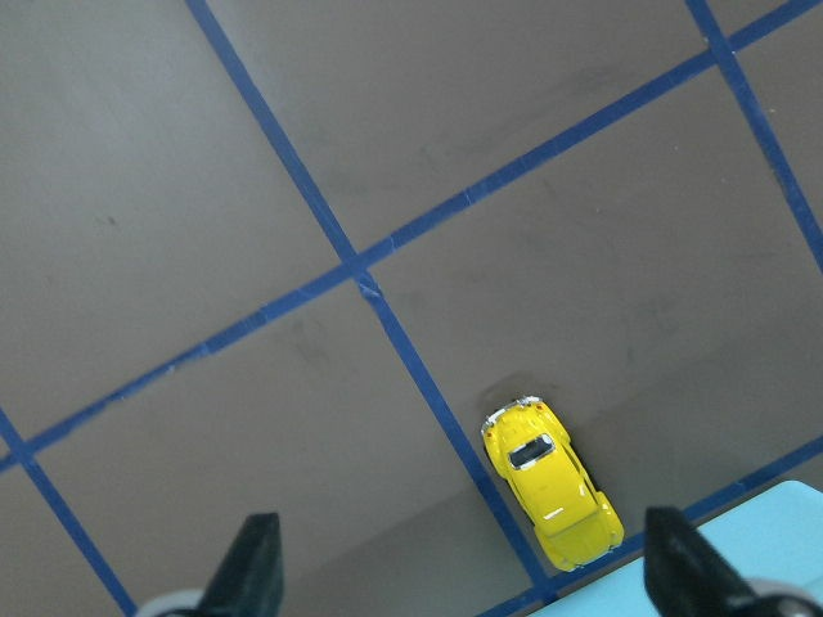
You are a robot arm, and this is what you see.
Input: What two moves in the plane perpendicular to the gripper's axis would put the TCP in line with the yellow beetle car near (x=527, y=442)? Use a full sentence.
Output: The in-plane displacement from the gripper axis to the yellow beetle car near (x=527, y=442) amounts to 5.2 cm to the right and 3.4 cm down.
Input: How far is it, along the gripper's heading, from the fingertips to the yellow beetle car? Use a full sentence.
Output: Moving straight along its axis, the tool tip reaches the level of the yellow beetle car after 17.5 cm.
